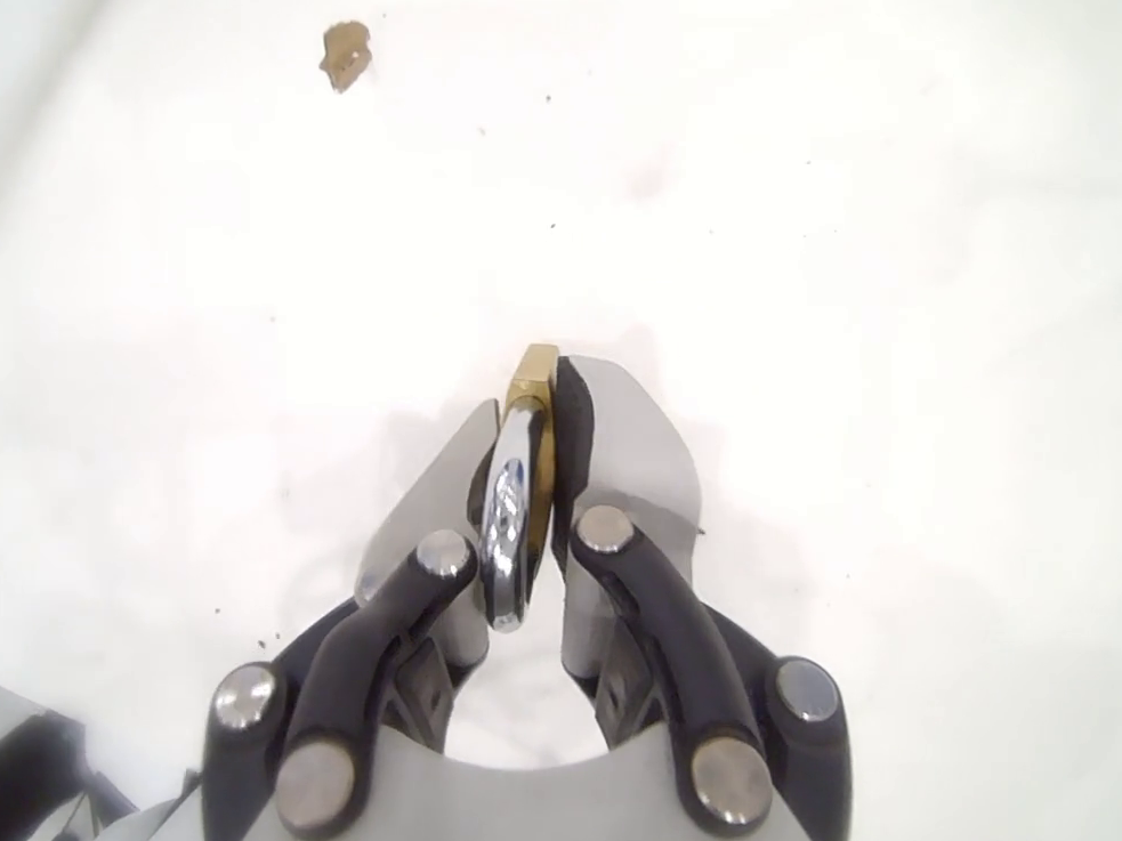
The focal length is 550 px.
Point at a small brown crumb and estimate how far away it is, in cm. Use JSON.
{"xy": [346, 42], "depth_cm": 12.2}
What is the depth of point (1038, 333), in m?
0.129
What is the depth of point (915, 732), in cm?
16.8
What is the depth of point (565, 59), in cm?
12.0
